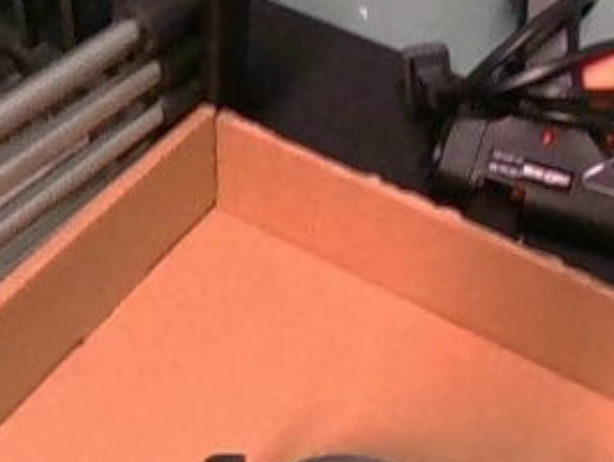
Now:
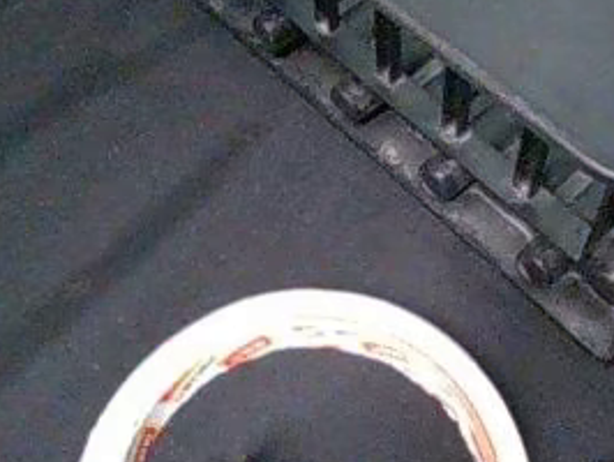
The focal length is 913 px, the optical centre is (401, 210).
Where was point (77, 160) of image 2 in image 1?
out of view
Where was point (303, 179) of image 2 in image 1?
out of view
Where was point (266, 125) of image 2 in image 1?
out of view
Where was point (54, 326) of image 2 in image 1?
out of view
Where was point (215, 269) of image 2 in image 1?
out of view
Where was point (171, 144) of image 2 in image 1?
out of view
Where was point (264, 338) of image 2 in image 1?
out of view
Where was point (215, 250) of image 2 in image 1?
out of view
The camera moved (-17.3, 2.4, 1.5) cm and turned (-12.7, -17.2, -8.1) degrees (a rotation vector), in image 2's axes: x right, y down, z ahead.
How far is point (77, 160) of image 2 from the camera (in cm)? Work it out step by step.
Same point in image 1: out of view, so can't triangulate
Depth ≈ 23.9 cm
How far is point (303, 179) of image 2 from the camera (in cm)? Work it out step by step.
Same point in image 1: out of view, so can't triangulate
Depth ≈ 23.4 cm
